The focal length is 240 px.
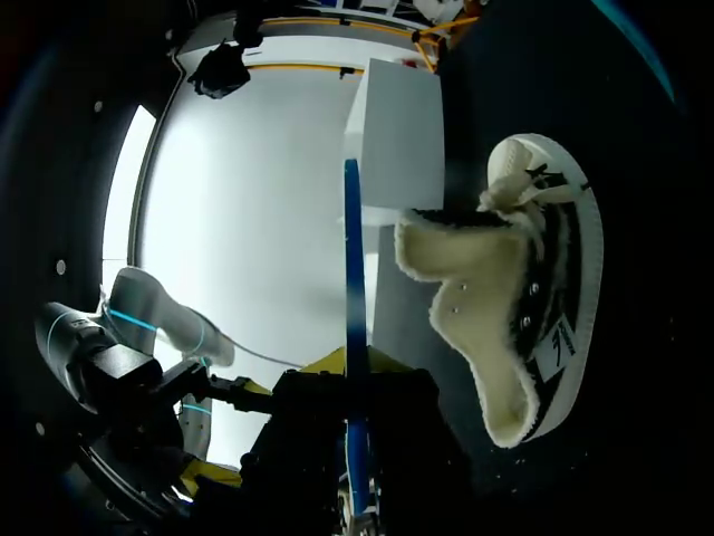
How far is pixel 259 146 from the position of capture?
1466 mm

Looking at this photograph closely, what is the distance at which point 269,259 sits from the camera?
1540 mm

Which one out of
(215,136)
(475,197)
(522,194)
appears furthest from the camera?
(215,136)

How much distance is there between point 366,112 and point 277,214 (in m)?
1.347

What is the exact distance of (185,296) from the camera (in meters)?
1.437

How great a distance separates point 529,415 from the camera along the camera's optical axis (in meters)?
0.102

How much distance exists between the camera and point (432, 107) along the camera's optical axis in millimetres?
331

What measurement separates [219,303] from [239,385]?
5.325 feet

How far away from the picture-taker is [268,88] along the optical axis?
1429 millimetres

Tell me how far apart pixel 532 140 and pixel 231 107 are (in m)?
2.089

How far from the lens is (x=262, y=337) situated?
1555 millimetres

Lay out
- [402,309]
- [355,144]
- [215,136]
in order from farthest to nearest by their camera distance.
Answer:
[215,136] > [355,144] > [402,309]

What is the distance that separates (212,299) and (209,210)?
0.652 metres

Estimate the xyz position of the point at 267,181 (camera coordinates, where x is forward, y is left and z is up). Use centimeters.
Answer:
(150.0, 63.7, 58.5)

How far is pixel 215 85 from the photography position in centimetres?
87.1

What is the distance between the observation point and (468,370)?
258 mm

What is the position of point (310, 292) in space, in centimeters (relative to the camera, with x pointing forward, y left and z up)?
(159.6, 32.5, -18.5)

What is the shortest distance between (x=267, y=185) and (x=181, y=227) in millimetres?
752

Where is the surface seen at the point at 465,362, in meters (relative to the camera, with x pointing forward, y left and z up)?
(0.266, -0.140, -0.127)

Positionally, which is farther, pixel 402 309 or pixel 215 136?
pixel 215 136

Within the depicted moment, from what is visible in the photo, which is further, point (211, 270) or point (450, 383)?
point (211, 270)

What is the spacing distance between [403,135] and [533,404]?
0.375 metres

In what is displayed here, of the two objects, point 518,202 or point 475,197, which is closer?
point 518,202
